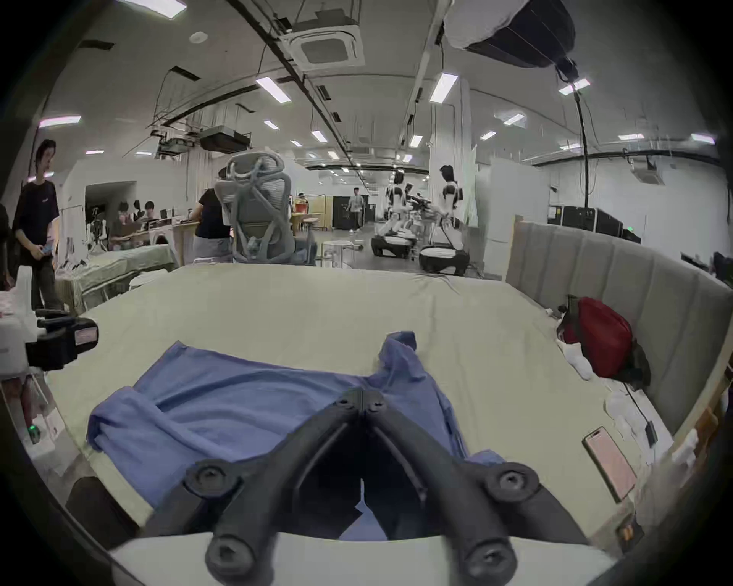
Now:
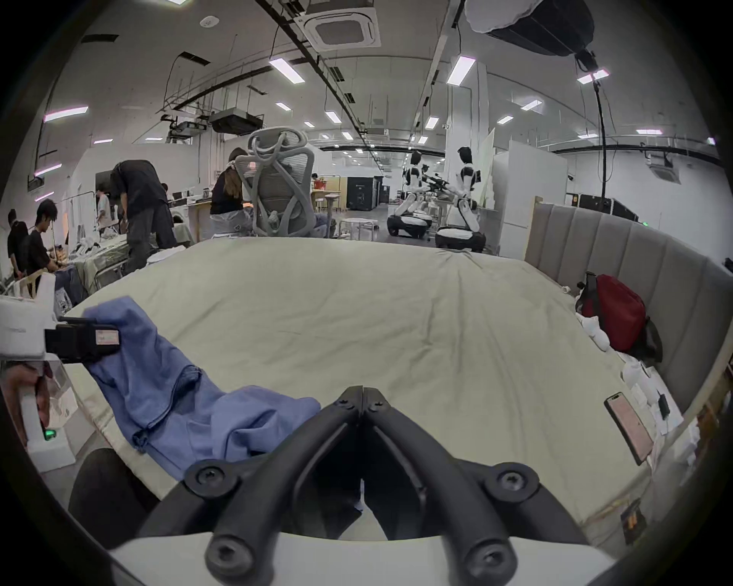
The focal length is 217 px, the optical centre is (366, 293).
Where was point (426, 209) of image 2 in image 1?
[411, 227]
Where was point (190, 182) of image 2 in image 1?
[178, 199]
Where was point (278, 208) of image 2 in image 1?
[257, 233]
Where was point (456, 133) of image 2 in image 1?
[440, 151]
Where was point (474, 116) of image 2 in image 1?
[457, 133]
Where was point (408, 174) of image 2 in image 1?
[391, 194]
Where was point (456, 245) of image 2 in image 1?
[439, 265]
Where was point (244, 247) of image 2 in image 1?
[222, 274]
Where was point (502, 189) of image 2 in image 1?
[485, 205]
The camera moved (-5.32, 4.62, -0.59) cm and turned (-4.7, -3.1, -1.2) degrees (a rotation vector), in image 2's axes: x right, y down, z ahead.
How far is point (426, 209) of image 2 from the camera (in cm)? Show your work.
In image 1: (411, 227)
Lens distortion: small
Corrected for the turn = (411, 227) rotated by (4.7, 3.1, 1.2) degrees = (427, 207)
Disparity in y = 207 - 209 = -2 px, too small to triangulate
Depth ≈ 383.8 cm
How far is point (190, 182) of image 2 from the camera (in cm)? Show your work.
In image 1: (178, 199)
Lens distortion: too large to triangulate
Depth ≈ 491.6 cm
